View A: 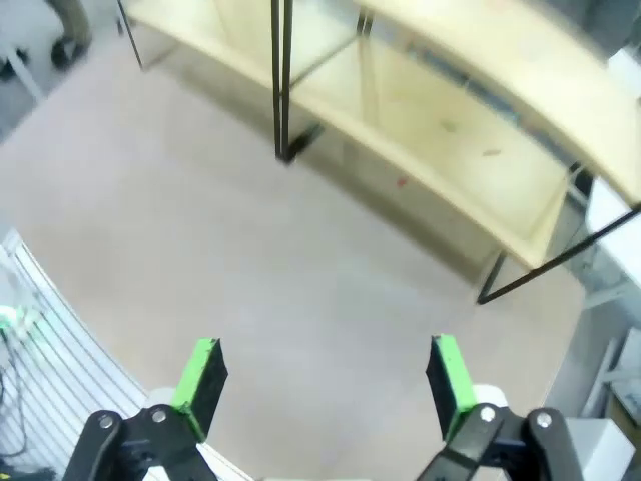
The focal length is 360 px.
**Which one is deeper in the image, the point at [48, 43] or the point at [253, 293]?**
the point at [48, 43]

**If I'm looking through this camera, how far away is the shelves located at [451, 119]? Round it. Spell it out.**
eighteen inches

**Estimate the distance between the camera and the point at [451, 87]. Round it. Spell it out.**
nineteen inches

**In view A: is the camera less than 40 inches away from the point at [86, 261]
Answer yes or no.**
yes

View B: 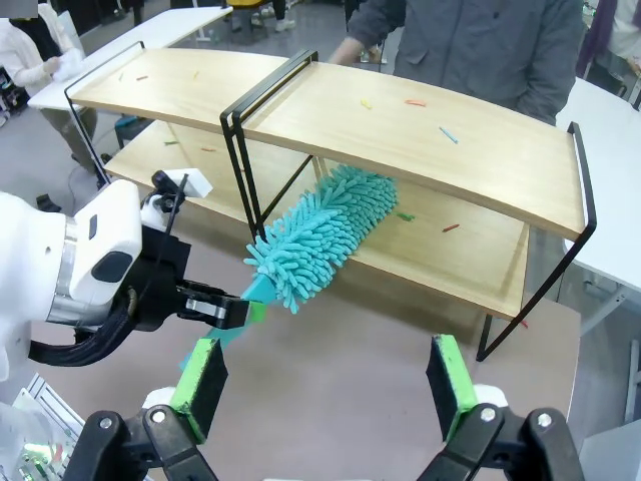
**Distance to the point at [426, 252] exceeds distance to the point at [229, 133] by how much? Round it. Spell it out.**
four inches

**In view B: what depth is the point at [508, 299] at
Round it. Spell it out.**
eighteen inches

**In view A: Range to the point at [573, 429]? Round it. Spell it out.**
forty-two inches

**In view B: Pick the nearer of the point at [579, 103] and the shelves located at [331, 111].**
the shelves located at [331, 111]

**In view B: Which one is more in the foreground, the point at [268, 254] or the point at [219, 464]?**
the point at [268, 254]

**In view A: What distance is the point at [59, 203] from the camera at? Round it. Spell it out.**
twenty-two inches

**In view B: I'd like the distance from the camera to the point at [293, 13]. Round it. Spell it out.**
one hundred fifty-nine inches

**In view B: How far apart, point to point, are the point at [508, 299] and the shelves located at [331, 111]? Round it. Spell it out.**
fourteen inches

